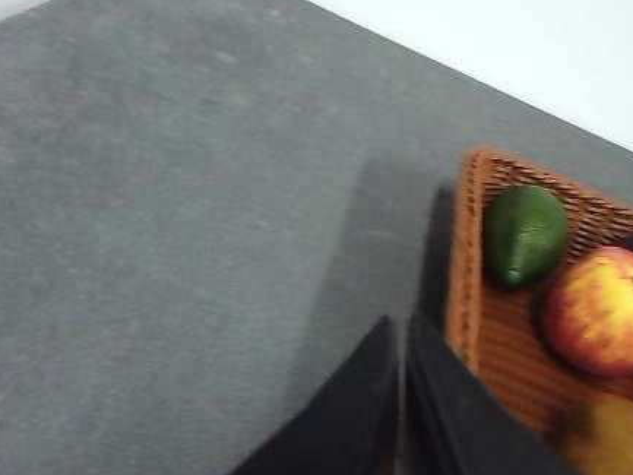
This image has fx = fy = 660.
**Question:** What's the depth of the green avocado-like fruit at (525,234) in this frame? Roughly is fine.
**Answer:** Somewhere near 41cm.

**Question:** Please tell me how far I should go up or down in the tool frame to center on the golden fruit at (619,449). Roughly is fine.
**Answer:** Go 15cm down.

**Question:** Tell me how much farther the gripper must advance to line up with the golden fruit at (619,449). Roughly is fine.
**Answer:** Approximately 13cm.

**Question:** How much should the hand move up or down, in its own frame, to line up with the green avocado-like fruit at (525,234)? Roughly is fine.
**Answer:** It's 11cm down.

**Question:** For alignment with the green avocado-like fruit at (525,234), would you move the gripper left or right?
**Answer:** Easy: right.

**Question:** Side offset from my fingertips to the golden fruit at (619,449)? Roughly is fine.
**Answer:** About 10cm right.

